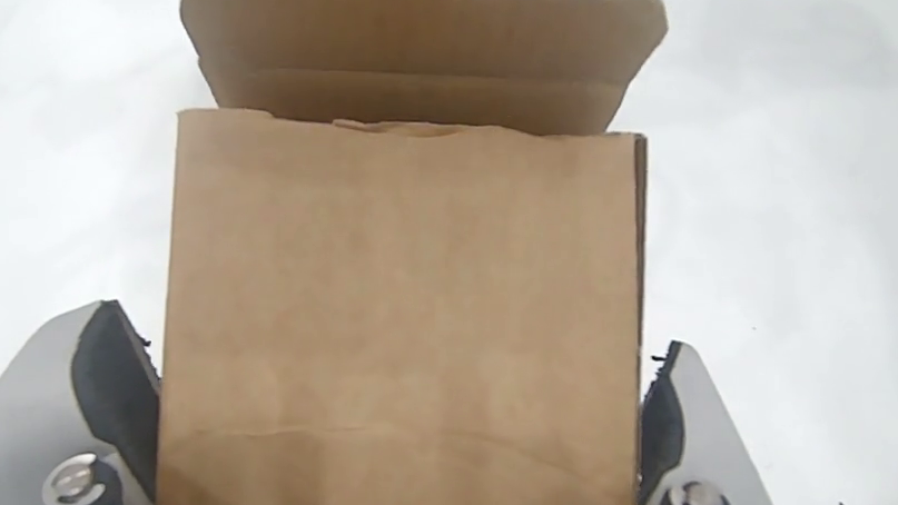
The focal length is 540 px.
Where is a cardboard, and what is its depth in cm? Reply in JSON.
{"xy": [408, 245], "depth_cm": 9.5}
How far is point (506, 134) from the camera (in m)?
0.094
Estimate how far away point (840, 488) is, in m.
0.161
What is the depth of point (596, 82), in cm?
8.6
